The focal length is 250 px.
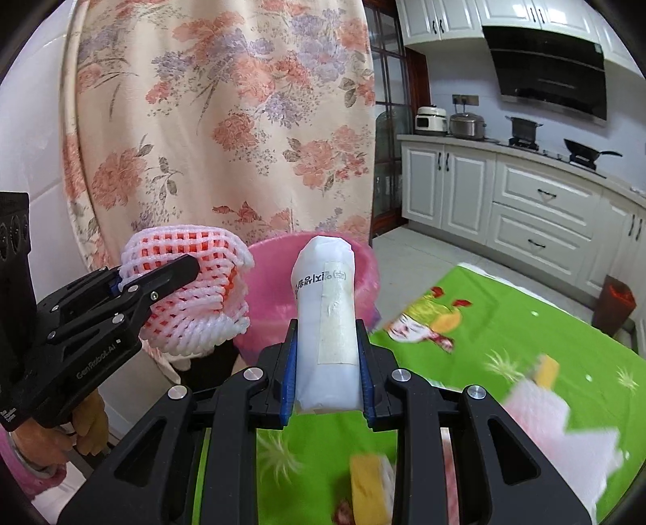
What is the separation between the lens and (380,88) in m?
1.62

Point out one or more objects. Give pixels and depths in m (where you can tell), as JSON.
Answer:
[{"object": "white paper-wrapped roll", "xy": [326, 307], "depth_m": 0.106}, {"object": "green printed tablecloth", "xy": [505, 323], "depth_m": 0.287}, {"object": "small brown bin", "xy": [613, 303]}, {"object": "pink bin", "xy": [363, 262], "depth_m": 0.357}]

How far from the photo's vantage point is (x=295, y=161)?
0.48 meters

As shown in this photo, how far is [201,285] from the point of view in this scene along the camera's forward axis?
0.15 meters

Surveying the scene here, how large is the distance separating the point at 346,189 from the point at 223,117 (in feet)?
1.10

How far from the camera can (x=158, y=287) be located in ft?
0.39

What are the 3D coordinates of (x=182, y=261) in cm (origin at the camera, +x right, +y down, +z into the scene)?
(-8.8, -0.4, 13.8)

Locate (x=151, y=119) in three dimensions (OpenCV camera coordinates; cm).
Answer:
(-28.7, -24.5, 28.4)

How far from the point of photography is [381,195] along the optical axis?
6.787 feet

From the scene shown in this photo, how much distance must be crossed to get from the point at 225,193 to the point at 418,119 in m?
1.78

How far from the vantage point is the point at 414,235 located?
193.2cm

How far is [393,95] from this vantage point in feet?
5.59

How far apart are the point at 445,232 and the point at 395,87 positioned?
52.21 inches

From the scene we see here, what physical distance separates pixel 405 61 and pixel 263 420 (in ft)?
8.21

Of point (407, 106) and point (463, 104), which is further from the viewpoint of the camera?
point (407, 106)

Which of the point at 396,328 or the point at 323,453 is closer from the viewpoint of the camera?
the point at 323,453

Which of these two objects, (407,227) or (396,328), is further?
(407,227)

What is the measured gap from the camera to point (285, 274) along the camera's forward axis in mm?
472
